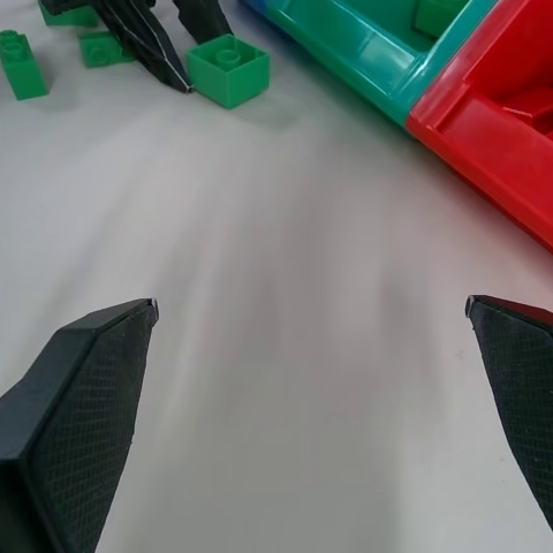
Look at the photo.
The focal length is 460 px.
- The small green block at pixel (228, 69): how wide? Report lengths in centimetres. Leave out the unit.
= 4.1
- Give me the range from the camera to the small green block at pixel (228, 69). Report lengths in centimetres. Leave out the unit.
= 23.4
